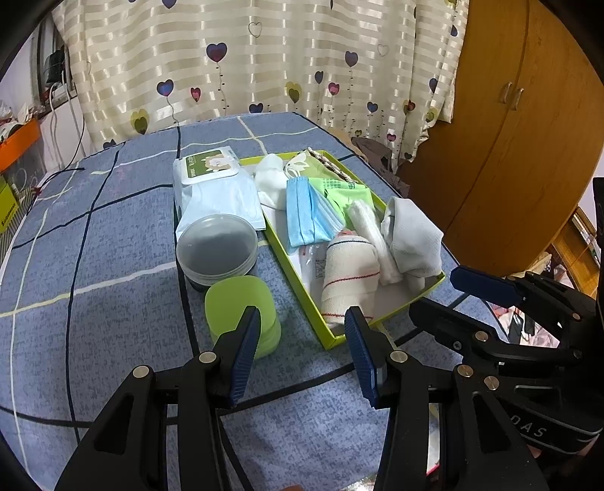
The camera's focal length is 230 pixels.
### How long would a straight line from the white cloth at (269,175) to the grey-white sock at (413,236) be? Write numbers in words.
Eighteen centimetres

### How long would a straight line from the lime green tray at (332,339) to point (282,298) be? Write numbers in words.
Seven centimetres

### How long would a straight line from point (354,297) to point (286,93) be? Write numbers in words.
Seventy-two centimetres

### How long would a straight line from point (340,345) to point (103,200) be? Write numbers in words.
Forty-two centimetres

